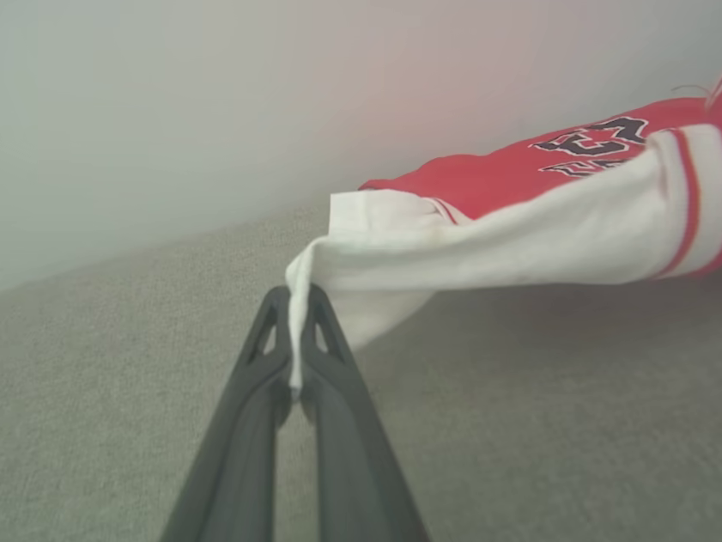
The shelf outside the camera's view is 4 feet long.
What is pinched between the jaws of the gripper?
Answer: White fabric of a garment
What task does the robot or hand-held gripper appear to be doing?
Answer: Picking up or handling clothing
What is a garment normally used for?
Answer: Wearing on the body
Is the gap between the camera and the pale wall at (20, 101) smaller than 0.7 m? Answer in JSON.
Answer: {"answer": true}
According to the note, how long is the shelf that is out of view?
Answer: The shelf is 4 feet long.
